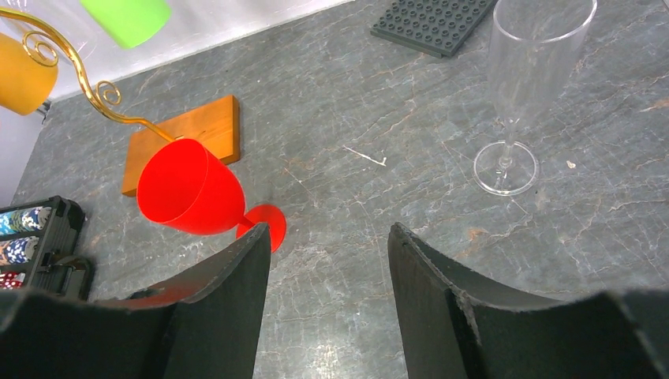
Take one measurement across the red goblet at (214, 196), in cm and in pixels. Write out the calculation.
True size ≈ 6.9 cm
Edge pixels: (204, 234), (224, 165)
Size in the image = sqrt((224 - 204)^2 + (234 - 165)^2) = 72 px
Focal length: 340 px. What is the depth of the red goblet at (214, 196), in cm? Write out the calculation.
Distance = focal length * true size / size in the image = 340 * 6.9 / 72 = 32.6 cm
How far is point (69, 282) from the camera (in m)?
0.501
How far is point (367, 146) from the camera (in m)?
0.453
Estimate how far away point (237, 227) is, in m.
0.462
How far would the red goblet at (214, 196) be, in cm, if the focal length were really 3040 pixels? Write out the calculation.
Distance = focal length * true size / size in the image = 3040 * 6.9 / 72 = 291.3 cm
